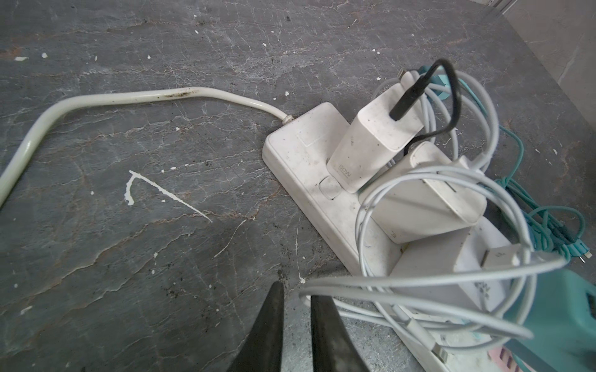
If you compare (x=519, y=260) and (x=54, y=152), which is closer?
(x=519, y=260)

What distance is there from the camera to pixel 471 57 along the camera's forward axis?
1.250ft

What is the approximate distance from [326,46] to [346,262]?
0.251m

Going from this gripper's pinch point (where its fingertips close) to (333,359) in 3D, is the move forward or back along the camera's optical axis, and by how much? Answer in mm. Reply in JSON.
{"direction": "back", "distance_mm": 39}

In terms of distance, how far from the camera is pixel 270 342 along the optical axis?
6.2 cm

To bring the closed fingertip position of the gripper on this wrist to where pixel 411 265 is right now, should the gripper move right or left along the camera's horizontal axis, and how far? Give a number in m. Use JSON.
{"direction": "right", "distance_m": 0.074}

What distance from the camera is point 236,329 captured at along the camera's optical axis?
0.444ft

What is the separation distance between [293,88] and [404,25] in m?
0.272

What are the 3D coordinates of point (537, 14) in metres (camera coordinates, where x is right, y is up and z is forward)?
(0.581, 0.368, 0.503)

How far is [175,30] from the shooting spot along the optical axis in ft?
0.709

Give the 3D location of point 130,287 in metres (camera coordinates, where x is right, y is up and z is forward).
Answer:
(-0.105, -0.065, 0.129)

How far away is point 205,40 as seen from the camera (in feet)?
0.729

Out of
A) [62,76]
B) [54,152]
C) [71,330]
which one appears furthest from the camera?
[62,76]

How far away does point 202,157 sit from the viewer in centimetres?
17.4

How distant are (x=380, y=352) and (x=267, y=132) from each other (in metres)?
0.190

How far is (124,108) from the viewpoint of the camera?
0.561 ft

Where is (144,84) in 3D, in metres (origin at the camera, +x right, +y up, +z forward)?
(-0.136, 0.076, 0.184)

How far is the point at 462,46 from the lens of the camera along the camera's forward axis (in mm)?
387

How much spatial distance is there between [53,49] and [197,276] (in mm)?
216

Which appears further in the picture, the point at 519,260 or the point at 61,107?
the point at 61,107

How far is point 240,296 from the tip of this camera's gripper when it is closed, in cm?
6.8

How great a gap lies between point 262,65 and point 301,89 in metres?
0.050

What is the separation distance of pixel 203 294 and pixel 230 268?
0.022 metres

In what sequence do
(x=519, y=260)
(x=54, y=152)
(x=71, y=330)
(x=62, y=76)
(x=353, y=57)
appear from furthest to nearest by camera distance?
(x=353, y=57) > (x=62, y=76) > (x=54, y=152) > (x=71, y=330) > (x=519, y=260)

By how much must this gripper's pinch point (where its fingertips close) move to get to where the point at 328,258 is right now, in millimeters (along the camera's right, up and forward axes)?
(25, -12, 77)

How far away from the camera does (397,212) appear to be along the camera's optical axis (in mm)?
138
